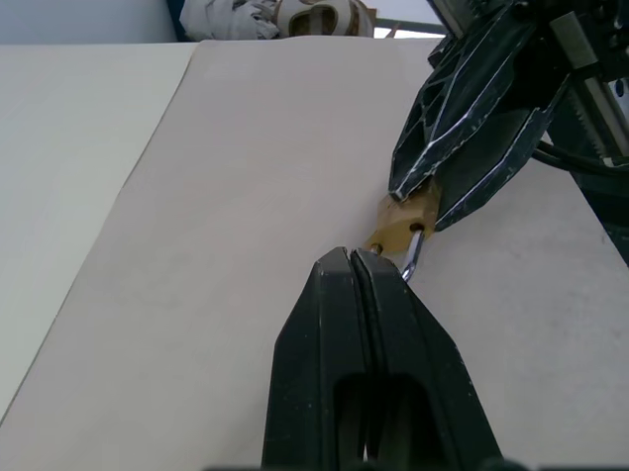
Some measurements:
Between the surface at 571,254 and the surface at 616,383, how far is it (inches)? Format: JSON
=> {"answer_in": 3.5}
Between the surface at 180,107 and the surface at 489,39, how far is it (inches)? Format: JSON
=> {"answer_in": 15.0}
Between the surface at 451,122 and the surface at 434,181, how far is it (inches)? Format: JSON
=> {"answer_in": 0.7}
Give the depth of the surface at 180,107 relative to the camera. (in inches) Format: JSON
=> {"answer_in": 16.8}
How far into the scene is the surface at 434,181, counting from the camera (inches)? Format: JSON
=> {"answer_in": 4.5}
